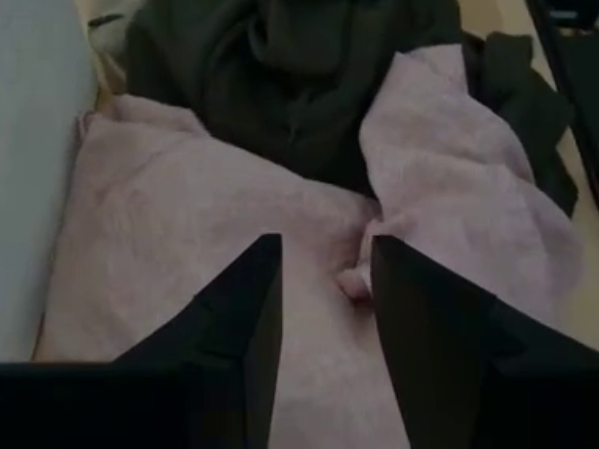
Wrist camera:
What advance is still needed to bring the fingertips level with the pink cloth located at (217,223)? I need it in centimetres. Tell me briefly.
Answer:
Approx. 19.2 cm.
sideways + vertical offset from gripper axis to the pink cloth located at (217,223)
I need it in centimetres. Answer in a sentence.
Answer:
To line the gripper up with the pink cloth located at (217,223) in its own frame, it should move 5.2 cm to the left and 8.4 cm down.
